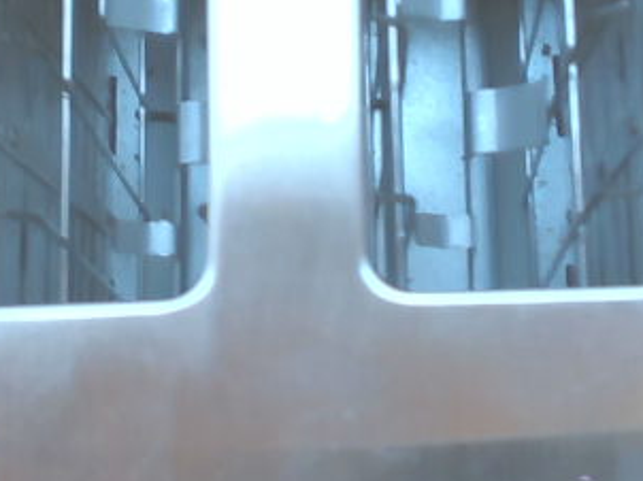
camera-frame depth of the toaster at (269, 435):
5.9 inches.
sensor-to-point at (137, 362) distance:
6.0 inches.
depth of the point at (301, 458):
5.9 inches.
